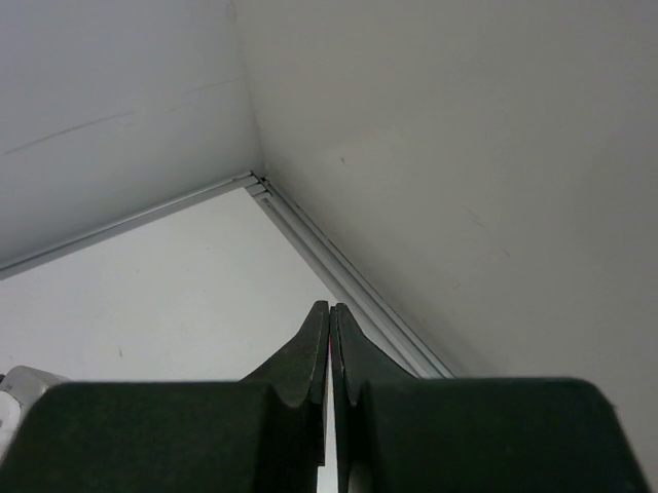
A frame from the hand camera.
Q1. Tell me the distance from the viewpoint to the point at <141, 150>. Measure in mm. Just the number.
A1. 646

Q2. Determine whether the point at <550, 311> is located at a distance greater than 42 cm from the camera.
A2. no

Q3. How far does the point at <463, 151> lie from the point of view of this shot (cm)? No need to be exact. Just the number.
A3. 34

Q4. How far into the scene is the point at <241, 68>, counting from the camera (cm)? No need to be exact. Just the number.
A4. 66

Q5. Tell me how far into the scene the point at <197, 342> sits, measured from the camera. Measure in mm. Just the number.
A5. 510

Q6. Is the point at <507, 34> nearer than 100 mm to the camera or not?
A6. no

